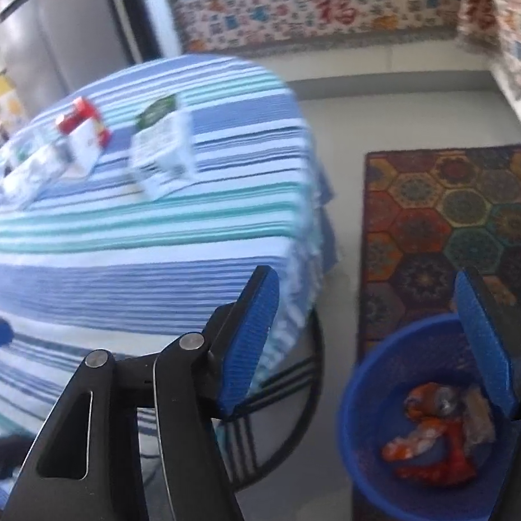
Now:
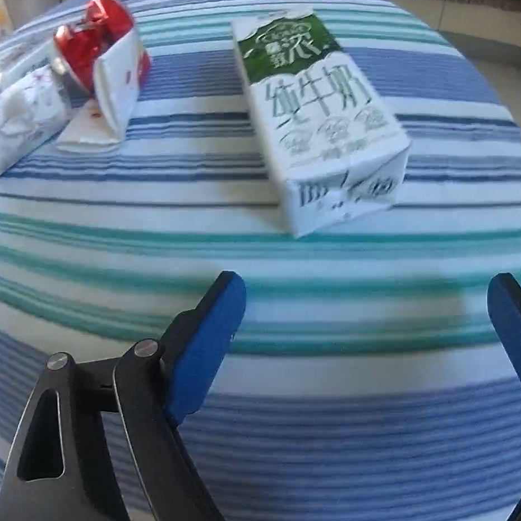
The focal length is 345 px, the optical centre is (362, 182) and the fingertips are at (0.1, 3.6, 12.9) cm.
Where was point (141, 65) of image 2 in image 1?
[101, 135]
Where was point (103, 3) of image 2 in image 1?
[83, 100]
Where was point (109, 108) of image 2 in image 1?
[77, 160]
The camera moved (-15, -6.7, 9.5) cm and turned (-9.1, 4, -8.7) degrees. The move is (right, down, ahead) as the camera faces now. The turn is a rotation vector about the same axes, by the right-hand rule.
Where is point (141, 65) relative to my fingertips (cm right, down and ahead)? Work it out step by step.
In image 1: (101, 135)
Lens distortion: too large to triangulate
Estimated depth ≈ 16.6 cm
Right of the camera ≈ -13.1 cm
Down from the camera ≈ -6.9 cm
From the fingertips = (right, down, depth) - fingertips = (-13.1, -6.9, 16.6) - (0.1, 3.6, 12.9) = (-13.2, -10.5, 3.7) cm
Would closing now pinch that exact spot? no
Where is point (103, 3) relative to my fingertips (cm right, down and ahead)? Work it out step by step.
In image 1: (83, 100)
Lens distortion: too large to triangulate
Estimated depth ≈ 14.8 cm
Right of the camera ≈ -16.1 cm
Down from the camera ≈ -11.2 cm
From the fingertips = (right, down, depth) - fingertips = (-16.1, -11.2, 14.8) - (0.1, 3.6, 12.9) = (-16.2, -14.8, 1.9) cm
Would closing now pinch that exact spot? no
